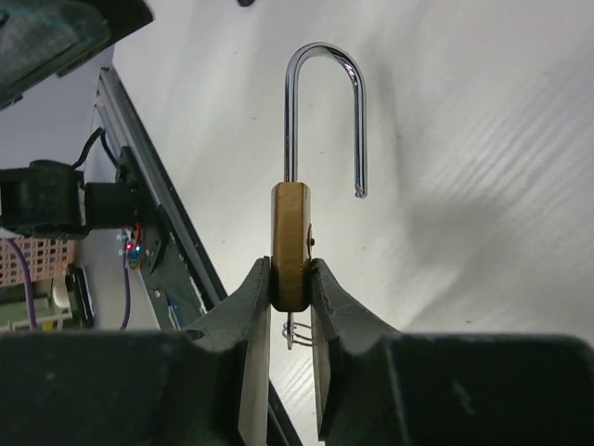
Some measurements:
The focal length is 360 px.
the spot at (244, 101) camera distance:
0.308 m
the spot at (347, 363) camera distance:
0.047 m
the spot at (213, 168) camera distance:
0.354 m
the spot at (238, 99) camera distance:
0.316 m
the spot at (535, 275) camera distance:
0.152 m
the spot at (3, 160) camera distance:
0.678 m
